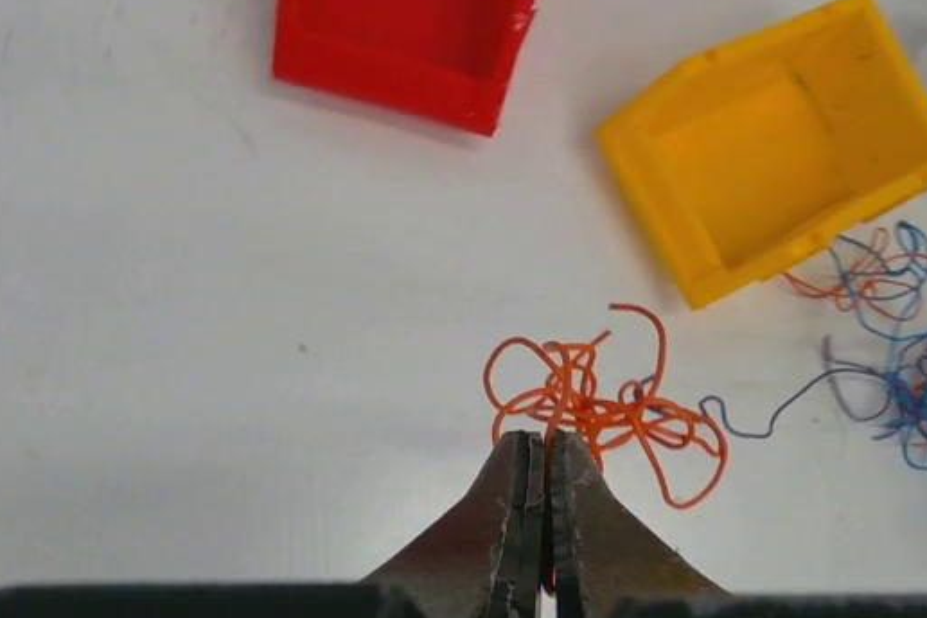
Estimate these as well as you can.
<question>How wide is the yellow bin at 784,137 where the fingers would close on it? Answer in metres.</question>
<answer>0.120 metres.</answer>
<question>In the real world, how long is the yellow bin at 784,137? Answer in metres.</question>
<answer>0.187 metres.</answer>
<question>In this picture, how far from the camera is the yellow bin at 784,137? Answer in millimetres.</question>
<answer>508 millimetres.</answer>
